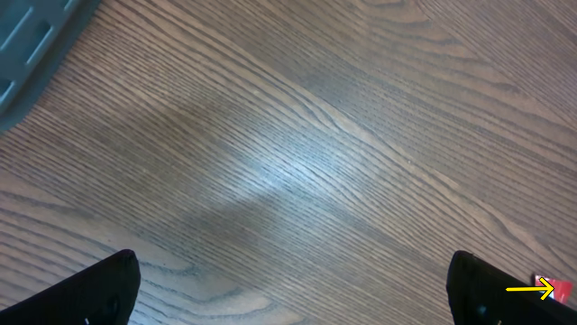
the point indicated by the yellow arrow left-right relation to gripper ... Right
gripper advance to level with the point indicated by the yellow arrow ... 13.5 centimeters
